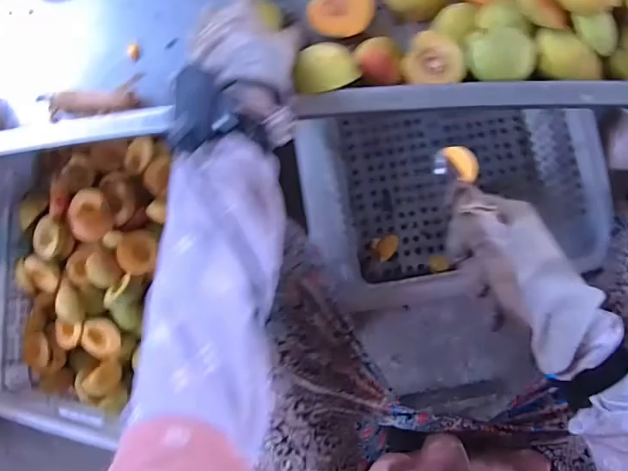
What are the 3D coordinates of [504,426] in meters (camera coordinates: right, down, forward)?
(0.185, 0.184, 0.464)

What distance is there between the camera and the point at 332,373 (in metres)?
0.44

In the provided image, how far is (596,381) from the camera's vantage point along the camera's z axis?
0.31m

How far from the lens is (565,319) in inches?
12.40

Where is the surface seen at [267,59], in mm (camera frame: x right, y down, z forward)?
(-37, -142, 411)

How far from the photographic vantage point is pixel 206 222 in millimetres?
340

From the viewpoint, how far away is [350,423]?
451 mm

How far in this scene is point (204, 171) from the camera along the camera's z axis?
0.35m

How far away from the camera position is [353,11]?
0.47 metres

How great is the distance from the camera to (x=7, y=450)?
93.7cm

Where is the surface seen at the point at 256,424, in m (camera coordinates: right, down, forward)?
(-0.033, 0.112, 0.297)

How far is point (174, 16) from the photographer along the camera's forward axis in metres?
0.53

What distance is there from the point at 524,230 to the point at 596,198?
0.931 ft
